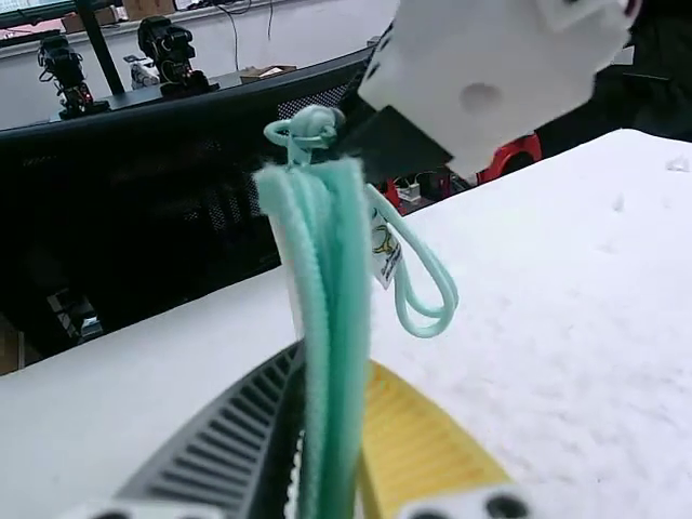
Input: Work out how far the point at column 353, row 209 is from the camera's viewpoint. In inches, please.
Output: Roughly 4.4 in.
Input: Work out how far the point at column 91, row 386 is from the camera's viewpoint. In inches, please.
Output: Roughly 15.8 in.
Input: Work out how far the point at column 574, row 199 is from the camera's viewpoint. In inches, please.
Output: Roughly 21.2 in.
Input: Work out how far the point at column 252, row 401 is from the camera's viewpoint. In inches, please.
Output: Roughly 4.3 in.
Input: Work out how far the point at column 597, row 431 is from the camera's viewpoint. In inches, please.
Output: Roughly 11.6 in.
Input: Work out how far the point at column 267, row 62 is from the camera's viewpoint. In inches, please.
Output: Roughly 68.2 in.
